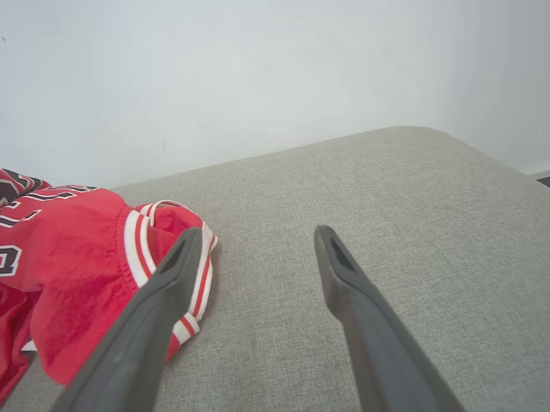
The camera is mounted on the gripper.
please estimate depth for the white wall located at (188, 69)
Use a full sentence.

Relative to the camera, the white wall located at (188, 69) sits at a depth of 0.514 meters.

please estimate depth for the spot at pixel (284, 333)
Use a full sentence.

Relative to the camera, the spot at pixel (284, 333) sits at a depth of 0.186 meters.

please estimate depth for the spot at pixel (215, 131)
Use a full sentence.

Relative to the camera, the spot at pixel (215, 131) sits at a depth of 0.576 meters.

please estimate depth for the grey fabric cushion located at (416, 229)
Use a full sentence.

Relative to the camera, the grey fabric cushion located at (416, 229) sits at a depth of 0.250 meters.

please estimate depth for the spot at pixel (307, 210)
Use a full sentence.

Relative to the camera, the spot at pixel (307, 210) sits at a depth of 0.292 meters.

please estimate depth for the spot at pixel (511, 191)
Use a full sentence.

Relative to the camera, the spot at pixel (511, 191) sits at a depth of 0.282 meters.

